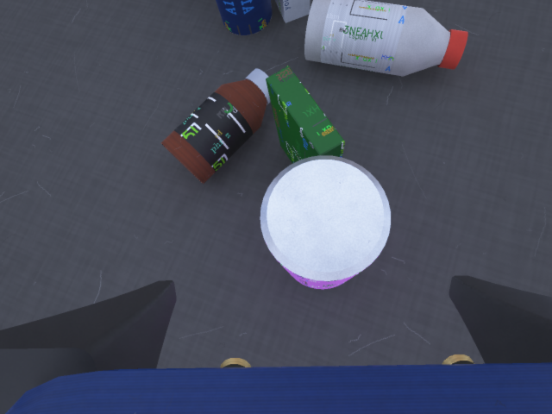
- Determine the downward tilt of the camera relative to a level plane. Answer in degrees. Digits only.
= 73
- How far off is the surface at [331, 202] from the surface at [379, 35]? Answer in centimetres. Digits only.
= 18.5
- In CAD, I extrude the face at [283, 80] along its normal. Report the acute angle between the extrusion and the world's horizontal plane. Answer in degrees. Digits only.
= 90
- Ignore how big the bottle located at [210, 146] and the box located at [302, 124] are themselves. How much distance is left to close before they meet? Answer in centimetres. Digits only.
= 1.9
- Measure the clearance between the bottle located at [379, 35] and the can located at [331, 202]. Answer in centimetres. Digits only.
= 13.2
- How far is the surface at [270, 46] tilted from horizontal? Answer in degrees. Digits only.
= 0
